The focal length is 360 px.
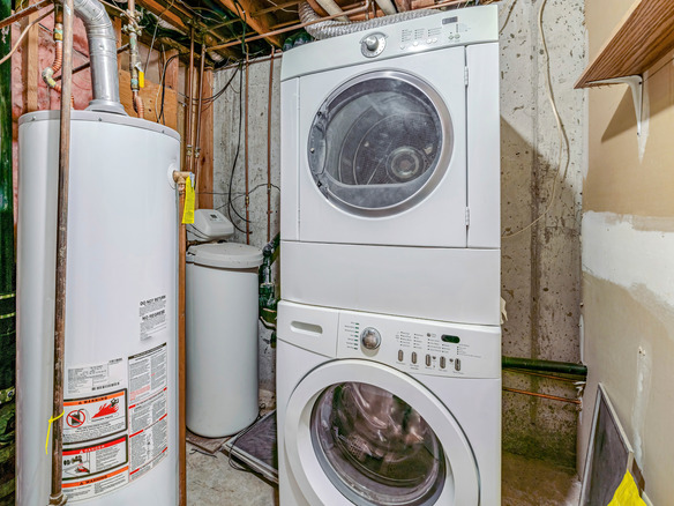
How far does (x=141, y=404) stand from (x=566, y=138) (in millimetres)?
2025

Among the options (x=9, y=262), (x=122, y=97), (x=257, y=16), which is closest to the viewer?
(x=9, y=262)

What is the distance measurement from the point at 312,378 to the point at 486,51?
1.16m

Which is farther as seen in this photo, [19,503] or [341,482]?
[341,482]

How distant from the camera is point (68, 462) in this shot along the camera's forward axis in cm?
88

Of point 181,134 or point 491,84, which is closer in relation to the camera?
point 491,84

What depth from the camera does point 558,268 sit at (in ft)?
5.90

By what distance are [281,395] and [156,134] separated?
3.26ft

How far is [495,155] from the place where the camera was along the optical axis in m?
1.11

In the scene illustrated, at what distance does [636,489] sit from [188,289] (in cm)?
182

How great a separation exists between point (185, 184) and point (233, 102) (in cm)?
150

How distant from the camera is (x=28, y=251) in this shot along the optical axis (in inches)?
35.2

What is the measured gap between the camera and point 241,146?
2.35m

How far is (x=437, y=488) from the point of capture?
1.17 m

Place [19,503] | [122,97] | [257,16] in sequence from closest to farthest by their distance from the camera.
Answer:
1. [19,503]
2. [122,97]
3. [257,16]

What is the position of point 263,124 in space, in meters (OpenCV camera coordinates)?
(-0.48, -0.83, 2.30)

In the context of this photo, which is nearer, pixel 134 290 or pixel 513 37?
pixel 134 290

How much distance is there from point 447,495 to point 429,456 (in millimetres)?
136

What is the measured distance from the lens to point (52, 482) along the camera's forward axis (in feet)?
2.65

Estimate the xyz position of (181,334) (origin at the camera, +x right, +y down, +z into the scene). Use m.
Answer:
(-0.55, 0.29, 1.22)

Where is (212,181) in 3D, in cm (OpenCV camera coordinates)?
(-86, -49, 241)

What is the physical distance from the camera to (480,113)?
3.66 feet

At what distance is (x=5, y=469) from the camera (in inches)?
47.2
